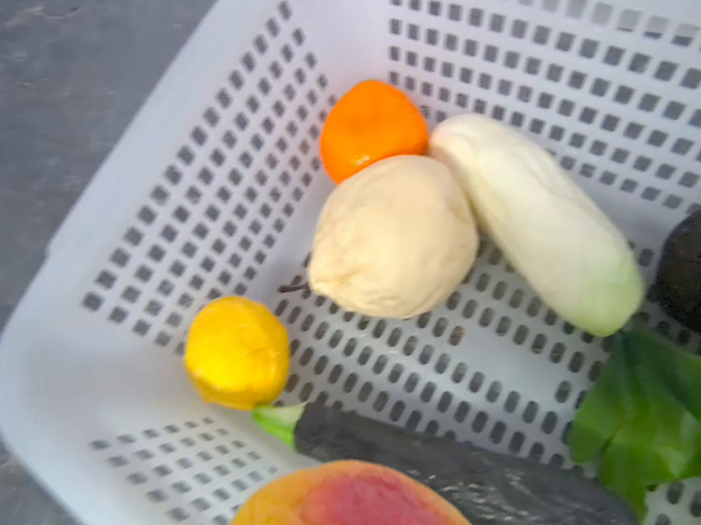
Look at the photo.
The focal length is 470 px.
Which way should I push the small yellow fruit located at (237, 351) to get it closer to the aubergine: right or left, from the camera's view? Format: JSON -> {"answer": "right"}
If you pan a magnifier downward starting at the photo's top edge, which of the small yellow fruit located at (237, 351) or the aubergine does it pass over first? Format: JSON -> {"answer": "the small yellow fruit"}
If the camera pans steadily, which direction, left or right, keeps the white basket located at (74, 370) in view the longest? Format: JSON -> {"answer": "left"}
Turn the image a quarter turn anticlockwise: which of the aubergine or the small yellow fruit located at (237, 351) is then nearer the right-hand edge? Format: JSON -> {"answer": "the aubergine"}
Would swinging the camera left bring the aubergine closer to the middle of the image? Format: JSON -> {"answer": "no"}
